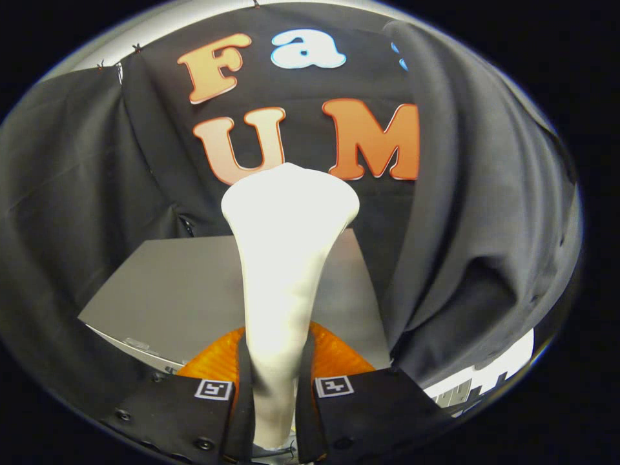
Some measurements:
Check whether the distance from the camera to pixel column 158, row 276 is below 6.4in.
No
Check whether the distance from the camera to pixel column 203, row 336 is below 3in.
No
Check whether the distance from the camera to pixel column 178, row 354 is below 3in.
No
